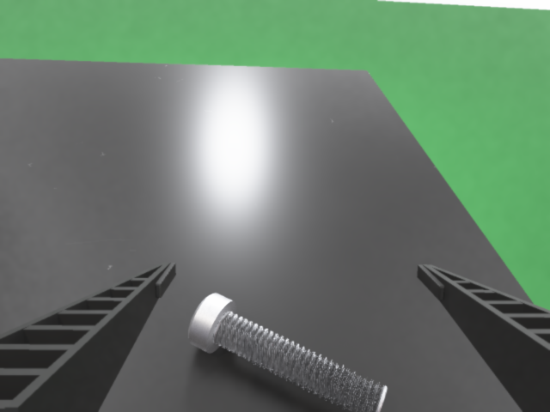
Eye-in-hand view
For this image, is the bolt near <278, 355> less than 430 mm away from the camera?
(A) No (B) Yes
Answer:
(B) Yes
Out of point <436, 315> and point <136, 198>, which is closer in?
(A) point <136, 198> (B) point <436, 315>
Answer:
(B) point <436, 315>
Compare the depth of point <455, 368> and point <44, 215>. Which is farther?
(A) point <44, 215> (B) point <455, 368>
Answer:
(A) point <44, 215>
Estimate depth: point <280, 215>.
(A) 614 mm (B) 347 mm
Answer:
(B) 347 mm
What's the distance from my viewpoint to point <115, 153>?
(A) 259 mm (B) 404 mm (C) 630 mm
Answer:
(B) 404 mm
Please report the distance between the lens and point <371, 246>.
(A) 96 mm (B) 177 mm (C) 325 mm
Answer:
(C) 325 mm
